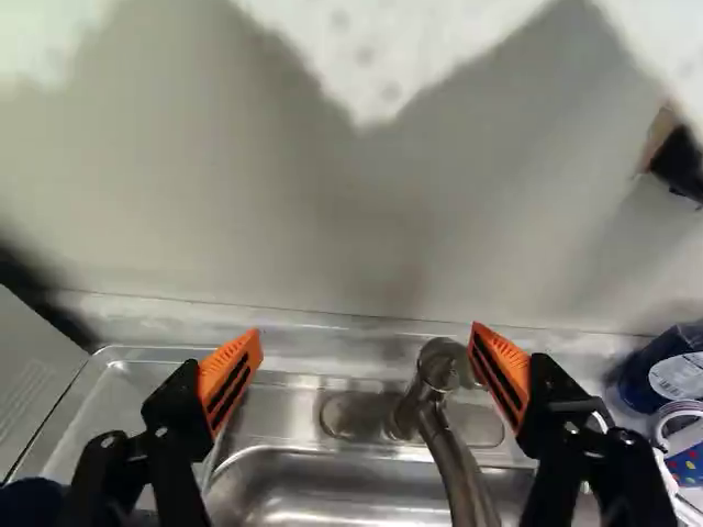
Depth-wise, which is further back, pixel (178, 65) or pixel (640, 156)? pixel (640, 156)
How far does the camera sit from pixel (411, 227)? Roughly is fine. 27 cm
Pick the nearer of pixel (114, 15) and pixel (122, 303). pixel (114, 15)
Tell me if pixel (302, 288) is nearer to the camera than 60 cm. Answer yes or no. yes
Distance, pixel (640, 156) to pixel (411, 227)? Roughly is fine. 20 cm
How far does pixel (331, 421) lie from the point of view of this shot? Roughly is fine. 37 cm
How far are pixel (302, 288) and pixel (114, 15) from each other? Roughly is fine. 28 cm
